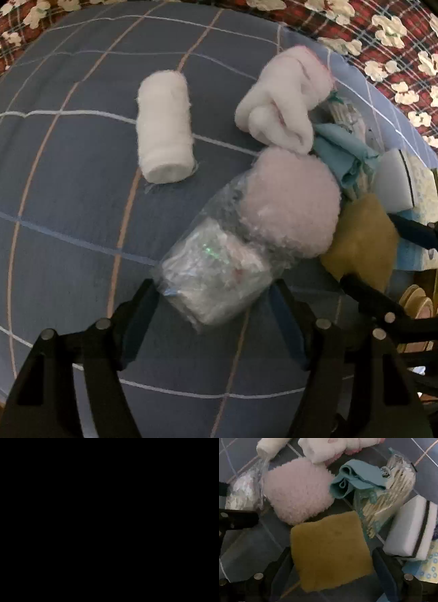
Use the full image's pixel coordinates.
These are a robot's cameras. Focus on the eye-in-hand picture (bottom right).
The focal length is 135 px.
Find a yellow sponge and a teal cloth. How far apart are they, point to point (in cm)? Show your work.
Yellow sponge: at (331, 551), depth ≈ 10.4 cm
Teal cloth: at (353, 478), depth ≈ 11.1 cm
Offset in the image plane ≈ 6.2 cm
Depth offset = 11.1 - 10.4 = 0.7 cm
Straight-line distance = √(offset in the image plane² + depth offset²) = √(6.2² + 0.7²) = 6.2 cm
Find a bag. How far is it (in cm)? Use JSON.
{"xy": [243, 494], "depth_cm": 12.4}
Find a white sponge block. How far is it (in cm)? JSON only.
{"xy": [412, 531], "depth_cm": 9.9}
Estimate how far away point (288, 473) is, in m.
0.132
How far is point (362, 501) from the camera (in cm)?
13.4
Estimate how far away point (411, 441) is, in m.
0.193
